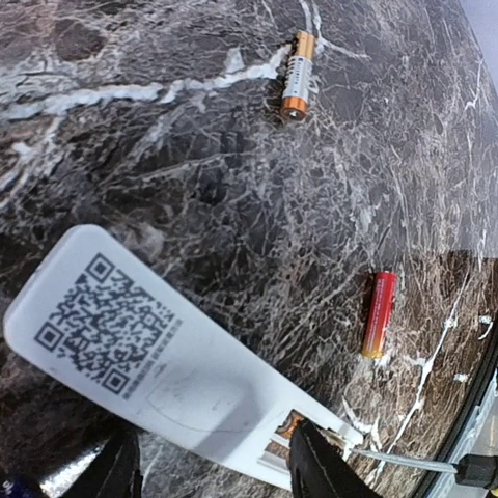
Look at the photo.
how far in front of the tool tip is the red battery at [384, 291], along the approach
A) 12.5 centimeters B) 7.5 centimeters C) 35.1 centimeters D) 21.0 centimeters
B
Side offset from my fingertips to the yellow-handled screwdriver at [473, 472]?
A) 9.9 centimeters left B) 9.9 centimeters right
B
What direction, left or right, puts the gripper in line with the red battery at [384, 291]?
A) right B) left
A
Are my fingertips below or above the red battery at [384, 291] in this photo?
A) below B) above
A
